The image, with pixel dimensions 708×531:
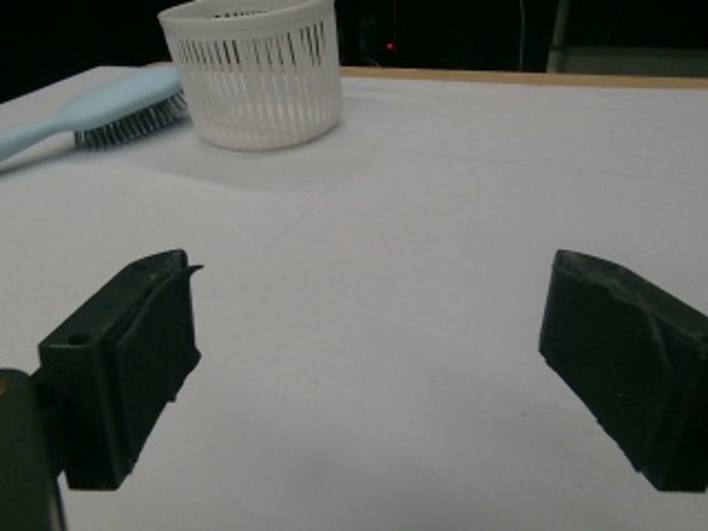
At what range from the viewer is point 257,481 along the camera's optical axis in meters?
0.15

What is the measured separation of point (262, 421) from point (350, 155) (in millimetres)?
215

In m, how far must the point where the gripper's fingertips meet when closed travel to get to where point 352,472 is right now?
0.07

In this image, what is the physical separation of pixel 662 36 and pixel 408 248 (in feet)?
5.25

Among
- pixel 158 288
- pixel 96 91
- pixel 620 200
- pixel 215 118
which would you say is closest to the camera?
pixel 158 288

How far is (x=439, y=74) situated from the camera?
0.52 m

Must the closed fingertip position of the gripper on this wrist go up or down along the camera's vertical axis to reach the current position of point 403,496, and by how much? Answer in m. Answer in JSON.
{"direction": "down", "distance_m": 0.063}

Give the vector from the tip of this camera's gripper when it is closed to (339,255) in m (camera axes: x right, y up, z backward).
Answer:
(-0.010, 0.011, -0.131)

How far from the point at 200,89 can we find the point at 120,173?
88 millimetres

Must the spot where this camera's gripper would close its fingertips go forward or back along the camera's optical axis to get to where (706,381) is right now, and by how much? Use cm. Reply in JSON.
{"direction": "back", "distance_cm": 4.6}

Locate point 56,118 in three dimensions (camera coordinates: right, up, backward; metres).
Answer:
(-0.244, 0.121, -0.380)

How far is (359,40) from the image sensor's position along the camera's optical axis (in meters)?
1.88

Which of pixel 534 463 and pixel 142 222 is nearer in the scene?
pixel 534 463

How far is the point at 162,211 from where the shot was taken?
0.30 m

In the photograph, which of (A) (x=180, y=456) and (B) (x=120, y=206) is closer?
(A) (x=180, y=456)

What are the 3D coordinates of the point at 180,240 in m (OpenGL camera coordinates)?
(-0.099, 0.015, -0.269)

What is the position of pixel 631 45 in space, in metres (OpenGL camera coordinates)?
(0.822, 0.655, -1.463)

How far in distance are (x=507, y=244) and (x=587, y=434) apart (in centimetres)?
10.5

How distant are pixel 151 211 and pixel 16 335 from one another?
0.365 ft

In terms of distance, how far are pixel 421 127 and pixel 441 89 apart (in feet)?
0.30

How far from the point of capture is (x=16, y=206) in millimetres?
324

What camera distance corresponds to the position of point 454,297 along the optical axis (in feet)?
0.70

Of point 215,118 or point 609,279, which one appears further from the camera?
point 215,118

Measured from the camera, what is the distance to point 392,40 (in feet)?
5.97

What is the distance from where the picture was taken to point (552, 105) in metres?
0.38

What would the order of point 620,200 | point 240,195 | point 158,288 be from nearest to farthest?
1. point 158,288
2. point 620,200
3. point 240,195

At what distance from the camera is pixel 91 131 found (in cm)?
40.4
